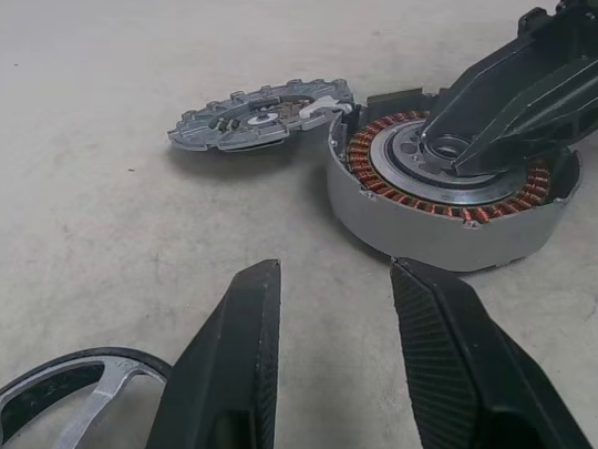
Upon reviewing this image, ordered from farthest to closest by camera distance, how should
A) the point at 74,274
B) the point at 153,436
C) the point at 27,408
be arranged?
1. the point at 74,274
2. the point at 27,408
3. the point at 153,436

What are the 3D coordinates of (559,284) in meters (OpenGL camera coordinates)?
(0.085, -0.020, -0.142)

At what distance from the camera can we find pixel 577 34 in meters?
0.157

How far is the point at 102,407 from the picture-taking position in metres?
0.105

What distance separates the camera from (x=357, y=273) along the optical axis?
0.479ft

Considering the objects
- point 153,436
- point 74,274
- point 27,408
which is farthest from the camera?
point 74,274

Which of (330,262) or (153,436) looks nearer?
(153,436)

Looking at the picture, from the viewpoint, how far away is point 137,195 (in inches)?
6.84

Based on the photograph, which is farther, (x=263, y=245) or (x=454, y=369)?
(x=263, y=245)

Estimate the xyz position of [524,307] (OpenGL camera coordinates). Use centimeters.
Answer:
(7.0, -2.6, -13.6)

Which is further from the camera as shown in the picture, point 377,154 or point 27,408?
point 377,154

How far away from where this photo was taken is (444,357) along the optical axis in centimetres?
7.0

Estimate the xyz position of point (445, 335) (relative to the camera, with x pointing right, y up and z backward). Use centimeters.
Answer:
(2.4, -1.8, -7.0)

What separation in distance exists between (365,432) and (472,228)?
6.5cm

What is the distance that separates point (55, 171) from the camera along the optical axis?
7.27 inches

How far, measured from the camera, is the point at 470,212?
0.134m

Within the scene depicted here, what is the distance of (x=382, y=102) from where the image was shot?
0.581 feet

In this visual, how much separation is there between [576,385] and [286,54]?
233mm

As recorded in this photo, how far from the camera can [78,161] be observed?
0.623 ft

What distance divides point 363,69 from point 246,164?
11.1 cm

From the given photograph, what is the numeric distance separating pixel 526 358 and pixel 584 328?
82mm

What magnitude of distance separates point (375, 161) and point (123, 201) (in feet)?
0.325

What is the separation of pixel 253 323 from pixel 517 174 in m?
0.109
